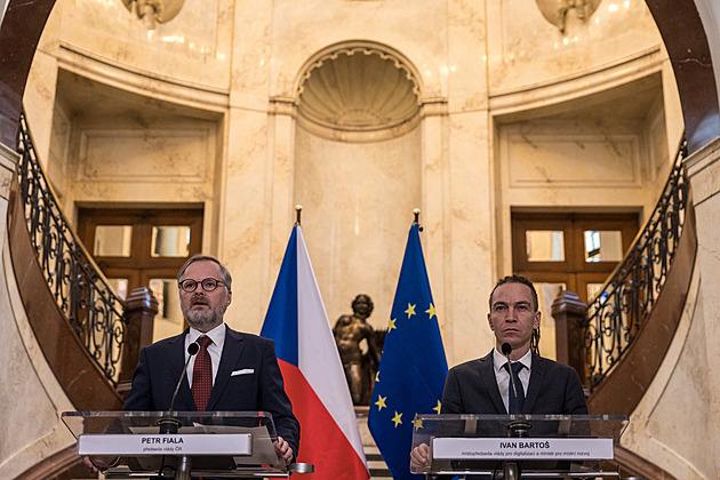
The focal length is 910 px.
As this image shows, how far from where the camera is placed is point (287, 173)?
10844 millimetres

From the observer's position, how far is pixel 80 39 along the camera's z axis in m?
10.3

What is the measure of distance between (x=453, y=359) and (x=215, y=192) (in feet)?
11.9

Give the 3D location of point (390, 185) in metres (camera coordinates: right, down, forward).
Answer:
(0.39, -0.70, 11.80)

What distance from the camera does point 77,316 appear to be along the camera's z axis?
7090mm

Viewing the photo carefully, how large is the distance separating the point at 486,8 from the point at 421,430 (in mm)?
9582

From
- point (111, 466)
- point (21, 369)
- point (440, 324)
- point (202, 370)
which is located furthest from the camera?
point (440, 324)

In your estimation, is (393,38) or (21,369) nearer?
(21,369)

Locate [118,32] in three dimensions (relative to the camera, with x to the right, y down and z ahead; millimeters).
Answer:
(-2828, -2427, 10688)

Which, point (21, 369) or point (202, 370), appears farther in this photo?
point (21, 369)

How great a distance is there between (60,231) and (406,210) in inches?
215

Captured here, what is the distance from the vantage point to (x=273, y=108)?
434 inches

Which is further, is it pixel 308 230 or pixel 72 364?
pixel 308 230

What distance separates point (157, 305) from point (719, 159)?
4517mm

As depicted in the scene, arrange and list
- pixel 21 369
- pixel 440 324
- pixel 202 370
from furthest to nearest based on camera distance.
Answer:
1. pixel 440 324
2. pixel 21 369
3. pixel 202 370

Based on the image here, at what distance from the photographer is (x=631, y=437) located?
6559 mm

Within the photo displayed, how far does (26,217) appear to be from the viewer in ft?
21.8

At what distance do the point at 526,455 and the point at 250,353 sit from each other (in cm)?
112

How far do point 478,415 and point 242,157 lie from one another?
871cm

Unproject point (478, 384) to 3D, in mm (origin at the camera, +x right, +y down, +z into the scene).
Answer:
(397, 485, 3062)

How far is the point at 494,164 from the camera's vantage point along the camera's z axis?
1132 centimetres

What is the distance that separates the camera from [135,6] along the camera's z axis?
10.9 meters

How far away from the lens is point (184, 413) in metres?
2.42
